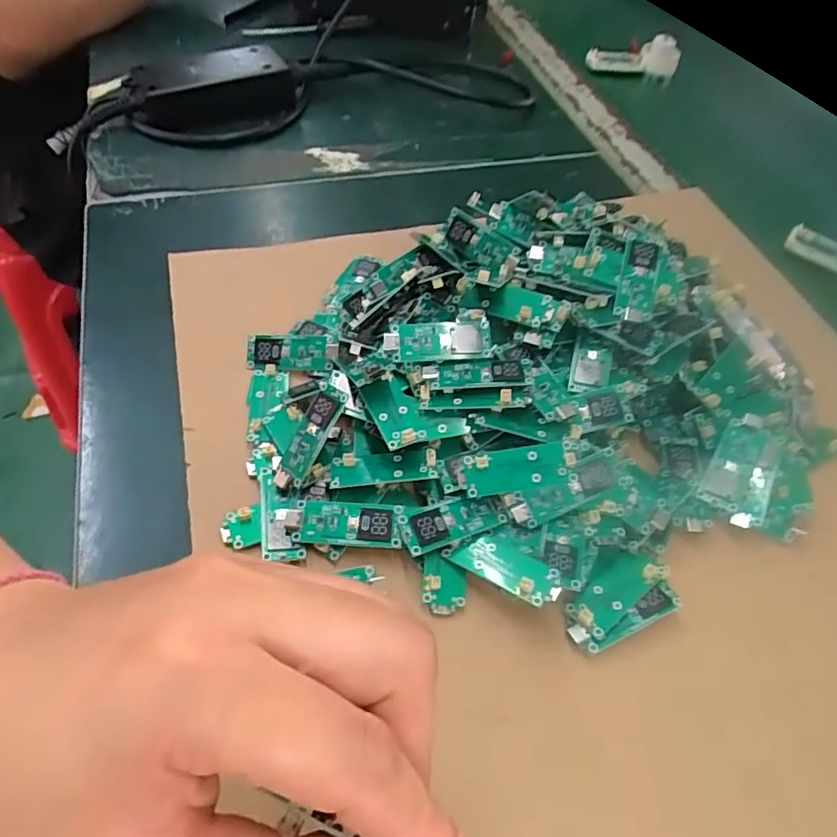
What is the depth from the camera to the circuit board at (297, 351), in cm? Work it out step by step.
Edge pixels: (246, 352), (337, 354)
True size parallel to the image plane ~ 4.9 cm
Size in the image = sqrt((337 - 246)**2 + (354 - 352)**2) = 91 px
Focal length ~ 580 px
Distance = focal length * true size / size in the image = 580 * 4.9 / 91 = 31.2 cm
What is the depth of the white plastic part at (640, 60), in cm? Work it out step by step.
Edge pixels: (588, 50), (680, 60)
True size parallel to the image plane ~ 9.5 cm
Size in the image = sqrt((680 - 588)**2 + (60 - 50)**2) = 93 px
Distance = focal length * true size / size in the image = 580 * 9.5 / 93 = 59.2 cm
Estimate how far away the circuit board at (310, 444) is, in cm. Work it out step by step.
Edge pixels: (335, 389), (282, 491)
True size parallel to the image plane ~ 5.3 cm
Size in the image = sqrt((335 - 282)**2 + (491 - 389)**2) = 115 px
Distance = focal length * true size / size in the image = 580 * 5.3 / 115 = 26.7 cm
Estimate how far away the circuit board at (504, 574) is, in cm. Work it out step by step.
Edge pixels: (458, 544), (559, 596)
True size parallel to the image plane ~ 4.8 cm
Size in the image = sqrt((559 - 458)**2 + (596 - 544)**2) = 114 px
Distance = focal length * true size / size in the image = 580 * 4.8 / 114 = 24.4 cm
